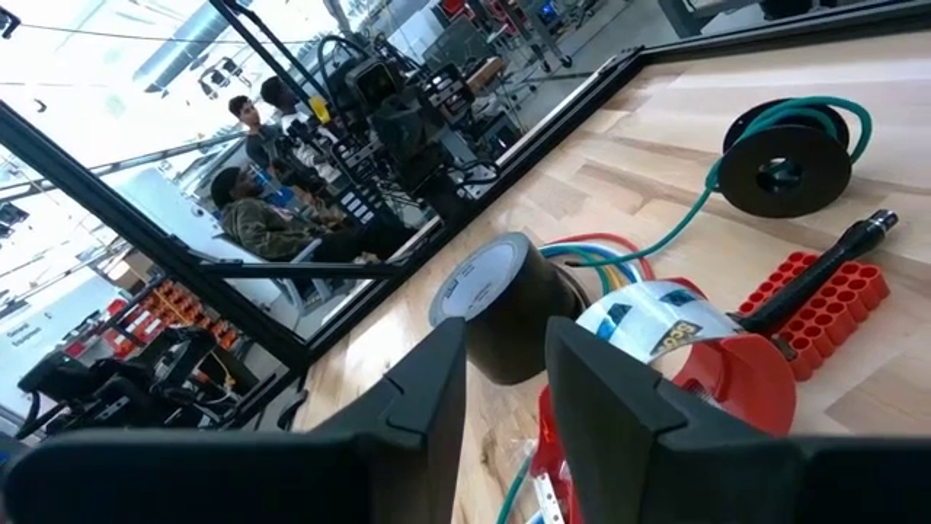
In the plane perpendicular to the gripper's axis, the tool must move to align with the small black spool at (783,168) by 19 centimetres to the right and 1 centimetre up.
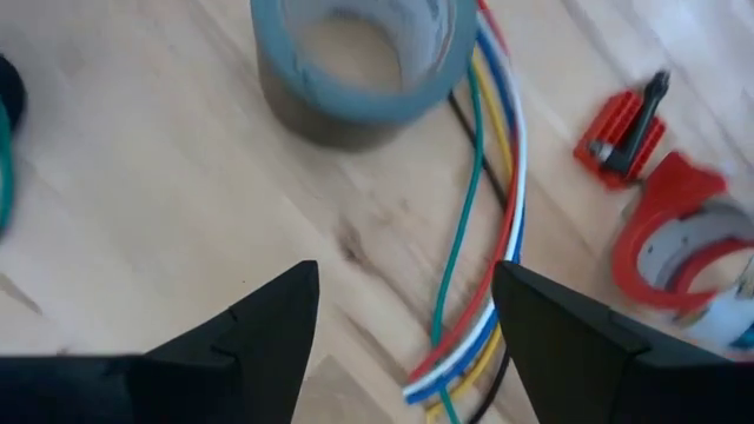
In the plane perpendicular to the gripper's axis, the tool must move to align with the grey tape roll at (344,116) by 2 centimetres to the left and 3 centimetres up.
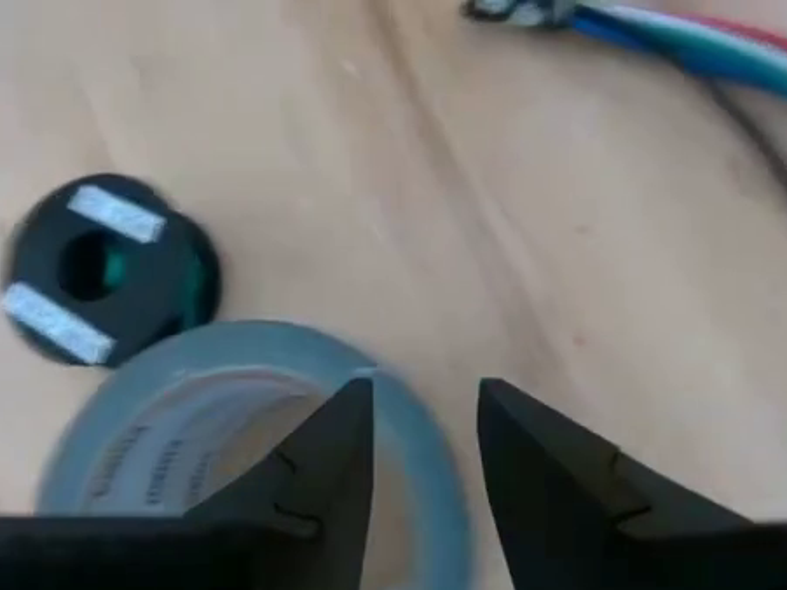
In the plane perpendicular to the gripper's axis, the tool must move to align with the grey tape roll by 7 centimetres to the left and 2 centimetres down.
